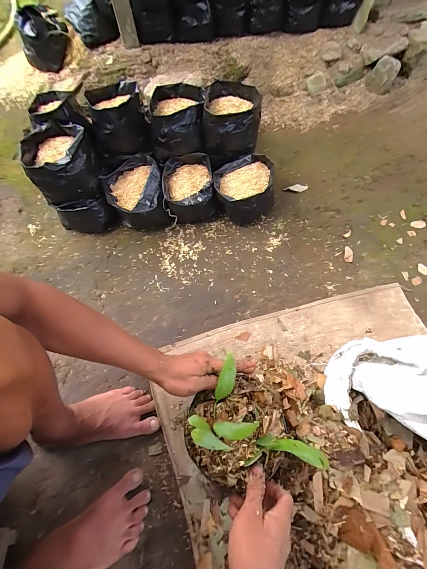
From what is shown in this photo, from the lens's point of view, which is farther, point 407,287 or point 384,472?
point 407,287

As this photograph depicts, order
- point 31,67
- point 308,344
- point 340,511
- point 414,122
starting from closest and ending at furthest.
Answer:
point 340,511 → point 308,344 → point 414,122 → point 31,67

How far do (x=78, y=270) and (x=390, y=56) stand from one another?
119.0 cm

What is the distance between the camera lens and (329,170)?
0.854 meters

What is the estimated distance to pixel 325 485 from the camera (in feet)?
1.424

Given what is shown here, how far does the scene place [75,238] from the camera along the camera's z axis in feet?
2.511

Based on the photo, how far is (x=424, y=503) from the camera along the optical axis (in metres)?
0.384

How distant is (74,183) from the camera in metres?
0.654

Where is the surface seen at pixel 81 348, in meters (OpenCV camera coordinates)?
(-0.191, 0.092, 0.400)

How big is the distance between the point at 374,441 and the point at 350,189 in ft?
2.203

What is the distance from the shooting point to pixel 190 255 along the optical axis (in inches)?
29.24

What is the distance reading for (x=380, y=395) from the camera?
0.450m

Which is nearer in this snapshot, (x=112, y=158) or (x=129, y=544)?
(x=129, y=544)

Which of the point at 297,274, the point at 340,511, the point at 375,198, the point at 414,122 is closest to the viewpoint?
the point at 340,511

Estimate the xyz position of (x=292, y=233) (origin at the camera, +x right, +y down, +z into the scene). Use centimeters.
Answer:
(22.5, -14.3, 78.1)

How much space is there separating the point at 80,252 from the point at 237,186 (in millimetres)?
454

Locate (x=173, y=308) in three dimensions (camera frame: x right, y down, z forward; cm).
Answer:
(-9.7, 6.0, 67.1)

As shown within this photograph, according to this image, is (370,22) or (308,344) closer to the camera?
(308,344)

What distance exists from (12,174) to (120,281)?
1.667 feet

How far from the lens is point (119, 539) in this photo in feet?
1.421

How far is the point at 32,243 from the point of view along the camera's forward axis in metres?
0.742

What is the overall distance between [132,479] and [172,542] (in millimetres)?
117

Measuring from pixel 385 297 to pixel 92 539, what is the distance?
73.6 centimetres
